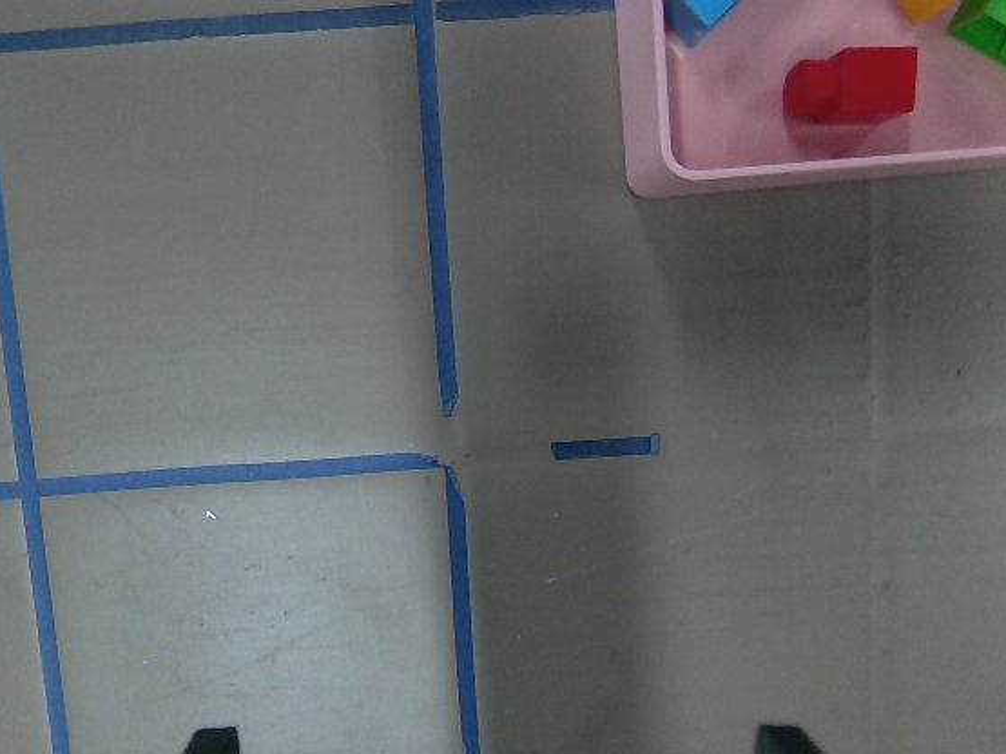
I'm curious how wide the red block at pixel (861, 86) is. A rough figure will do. 0.04 meters.
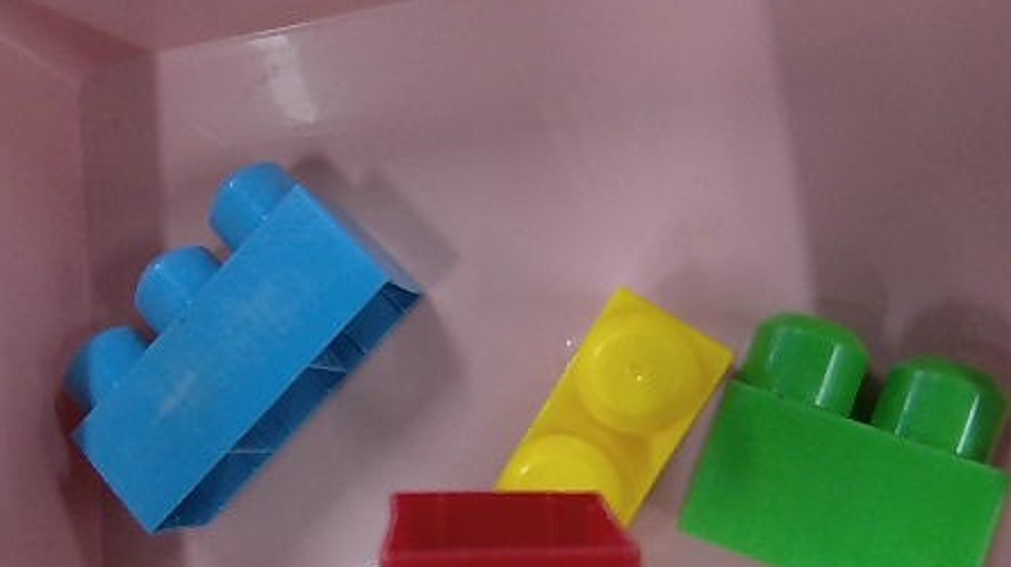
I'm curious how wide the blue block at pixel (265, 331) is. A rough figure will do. 0.06 meters.
